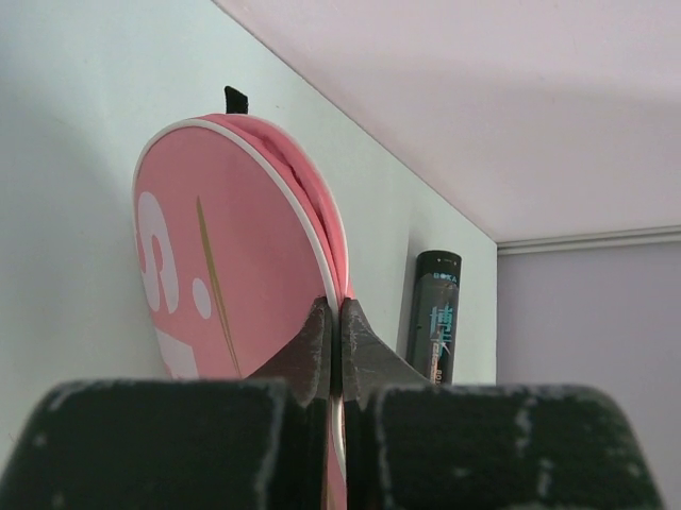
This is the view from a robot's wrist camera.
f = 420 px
Depth check: is the case located at 235,266 in front of the spot at pixel 408,302 from the camera's point of view? Reply YES or NO. YES.
